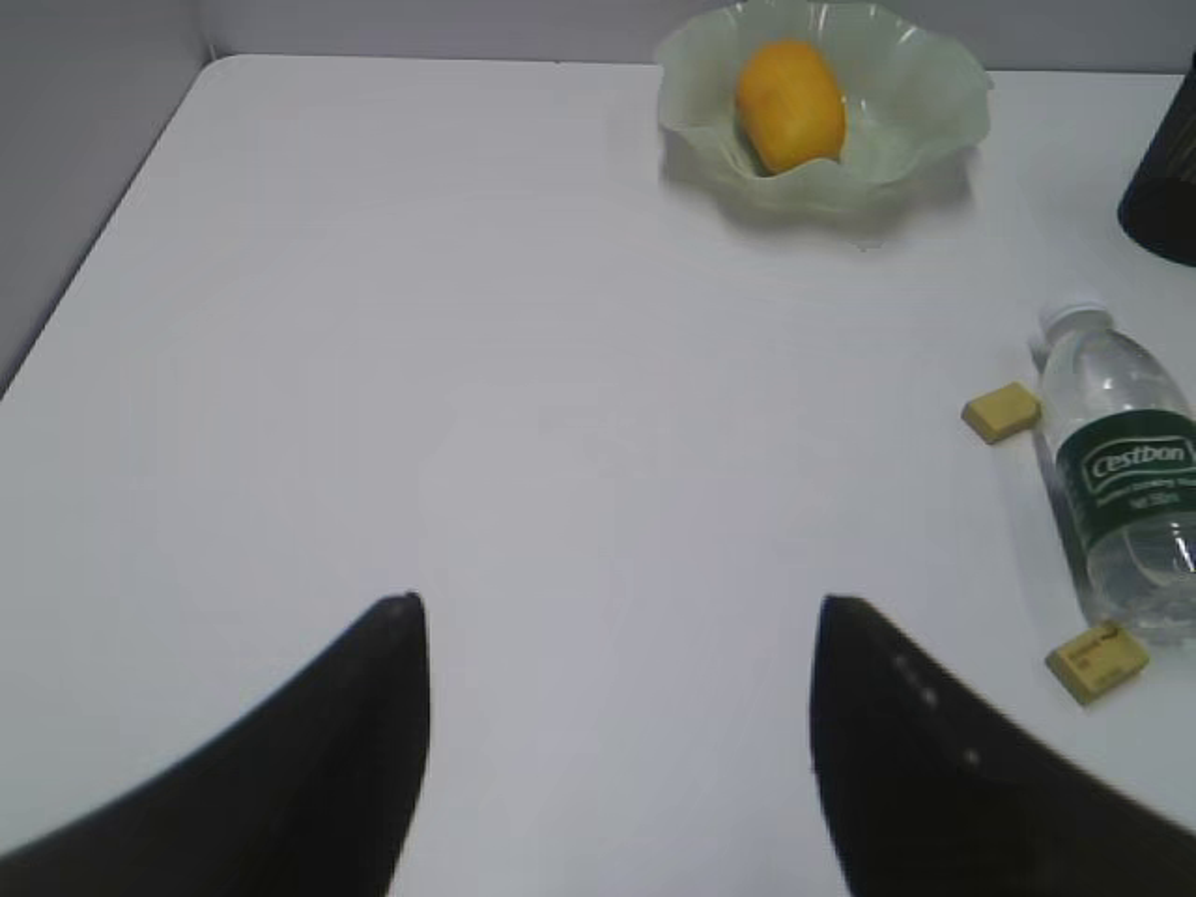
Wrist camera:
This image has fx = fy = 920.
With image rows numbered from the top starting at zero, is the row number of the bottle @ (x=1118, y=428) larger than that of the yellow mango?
yes
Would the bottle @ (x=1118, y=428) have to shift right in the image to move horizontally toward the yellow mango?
no
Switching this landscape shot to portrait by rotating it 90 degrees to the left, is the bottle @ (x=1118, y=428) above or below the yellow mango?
above
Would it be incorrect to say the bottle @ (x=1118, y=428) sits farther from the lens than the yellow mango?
yes
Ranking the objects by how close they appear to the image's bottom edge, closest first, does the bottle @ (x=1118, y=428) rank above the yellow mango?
yes
